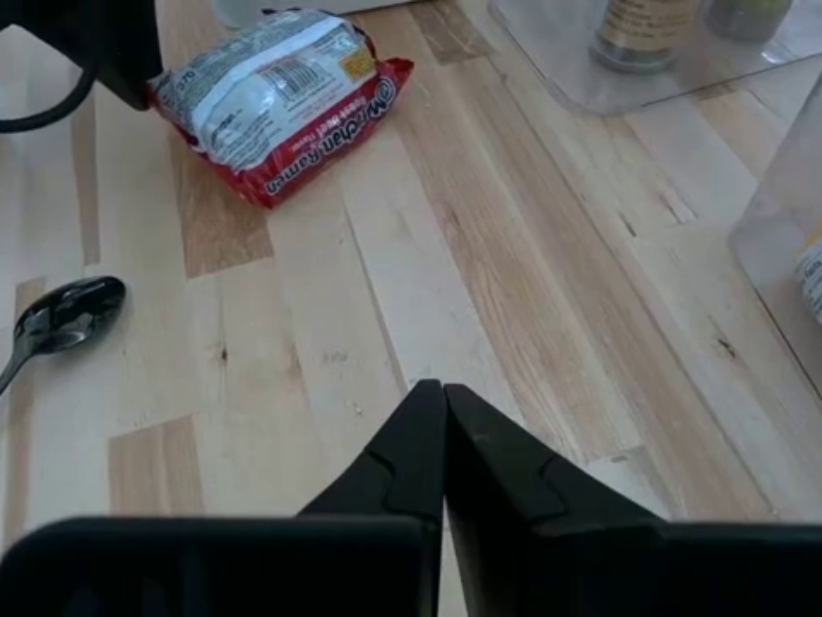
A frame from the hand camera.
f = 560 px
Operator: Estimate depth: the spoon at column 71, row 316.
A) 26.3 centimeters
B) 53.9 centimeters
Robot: A
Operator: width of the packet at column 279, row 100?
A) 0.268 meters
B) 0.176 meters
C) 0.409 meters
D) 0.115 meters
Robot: D
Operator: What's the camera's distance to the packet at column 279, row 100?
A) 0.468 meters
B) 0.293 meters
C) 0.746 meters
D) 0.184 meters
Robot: B
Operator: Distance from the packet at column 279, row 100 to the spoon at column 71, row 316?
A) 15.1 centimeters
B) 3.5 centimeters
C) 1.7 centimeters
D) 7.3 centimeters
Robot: A
